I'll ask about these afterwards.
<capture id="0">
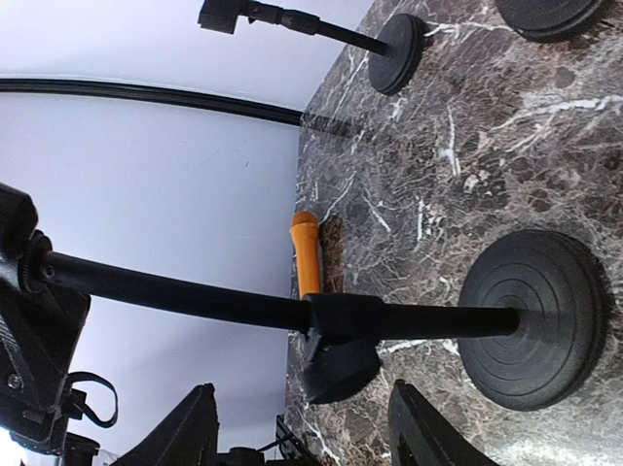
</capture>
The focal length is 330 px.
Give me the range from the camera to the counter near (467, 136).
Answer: approx. 244 millimetres
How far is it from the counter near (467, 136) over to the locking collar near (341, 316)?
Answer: approx. 209 millimetres
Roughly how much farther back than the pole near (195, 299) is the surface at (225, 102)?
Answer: approx. 663 millimetres
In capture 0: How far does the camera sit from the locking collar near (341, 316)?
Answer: approx. 116 millimetres
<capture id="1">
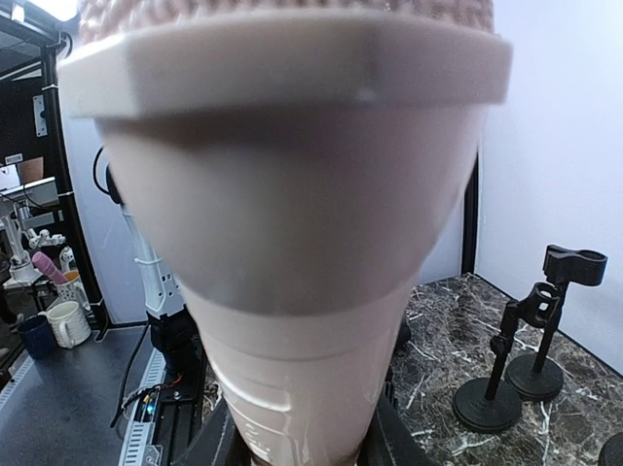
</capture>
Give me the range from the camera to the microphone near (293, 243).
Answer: approx. 41 millimetres
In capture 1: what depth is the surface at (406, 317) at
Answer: approx. 695 millimetres
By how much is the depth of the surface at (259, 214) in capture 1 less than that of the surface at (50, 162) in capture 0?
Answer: 584 millimetres
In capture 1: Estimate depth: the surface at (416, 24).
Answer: approx. 30 millimetres
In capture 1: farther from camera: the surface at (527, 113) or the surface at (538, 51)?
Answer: the surface at (527, 113)
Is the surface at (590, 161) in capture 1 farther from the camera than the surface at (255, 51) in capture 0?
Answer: no
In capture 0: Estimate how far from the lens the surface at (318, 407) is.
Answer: approx. 459 millimetres
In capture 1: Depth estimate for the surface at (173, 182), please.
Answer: approx. 39 millimetres
